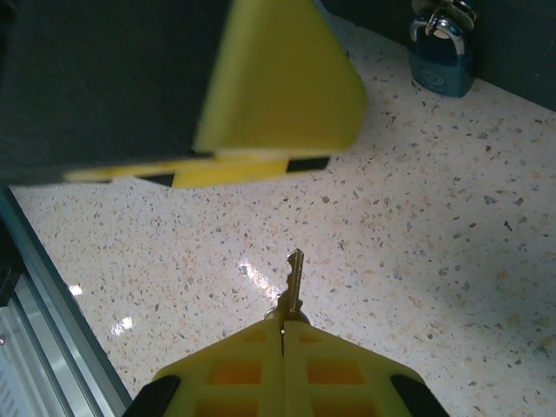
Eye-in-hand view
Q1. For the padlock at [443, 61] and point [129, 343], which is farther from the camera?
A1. Probably point [129, 343].

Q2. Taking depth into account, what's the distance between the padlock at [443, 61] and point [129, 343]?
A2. Looks like 247 mm.

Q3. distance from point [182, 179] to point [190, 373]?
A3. Around 83 mm.

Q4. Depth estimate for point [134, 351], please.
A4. 232 mm from the camera.

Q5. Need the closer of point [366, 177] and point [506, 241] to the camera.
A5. Looks like point [506, 241].

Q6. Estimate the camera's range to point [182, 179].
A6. Roughly 132 mm from the viewpoint.

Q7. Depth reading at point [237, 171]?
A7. Roughly 129 mm.

